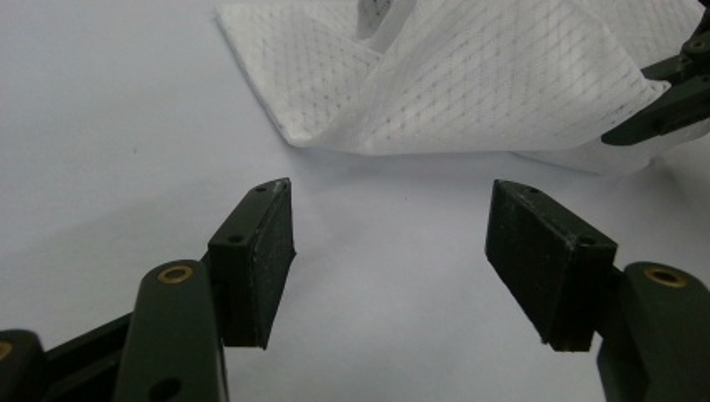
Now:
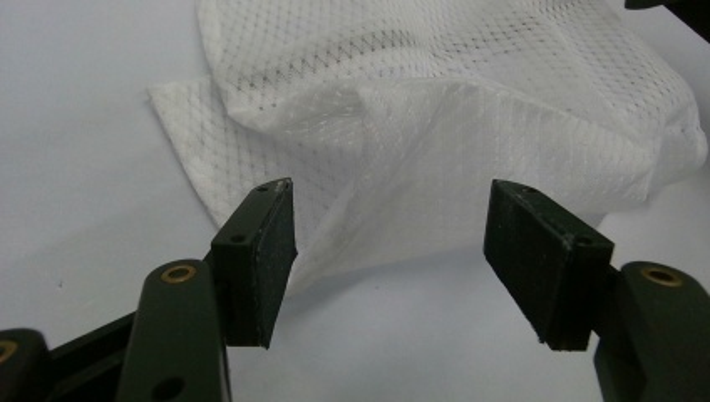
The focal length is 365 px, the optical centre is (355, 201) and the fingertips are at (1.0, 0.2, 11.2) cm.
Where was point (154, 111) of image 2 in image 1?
[221, 27]
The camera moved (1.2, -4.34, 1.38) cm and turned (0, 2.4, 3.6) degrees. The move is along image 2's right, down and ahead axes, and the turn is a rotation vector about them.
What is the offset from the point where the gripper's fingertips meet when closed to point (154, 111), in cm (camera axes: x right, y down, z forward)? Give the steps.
In image 1: (221, 27)
Lens distortion: small
Without the rotation = (221, 27) rotated by (0, -2.4, -3.6) degrees = (192, 33)
Shift in y = 33 - 111 = -78 px
Pixels from centre = 33 - 201 = -168 px
Depth = (focal length * move down - pixels from centre * move ahead) / shift = (365 * (-4.34) - (-168) * 1.38) / (-78) = (-1584.1 - (-231.84)) / (-78) = -1352.26 / (-78) = 17.3 cm
Right of the camera = (x - centre x) * depth / focal length = (154 - 355) * 17.3 / 365 = -9.5 cm
Down from the camera = (y - centre y) * depth / focal length = (111 - 201) * 17.3 / 365 = -4.3 cm
From the fingertips = (right, down, depth) - fingertips = (-9.5, -4.3, 17.3) - (1.0, 0.2, 11.2) = (-10.5, -4.5, 6.1) cm
Would the fingertips close on that exact spot? no
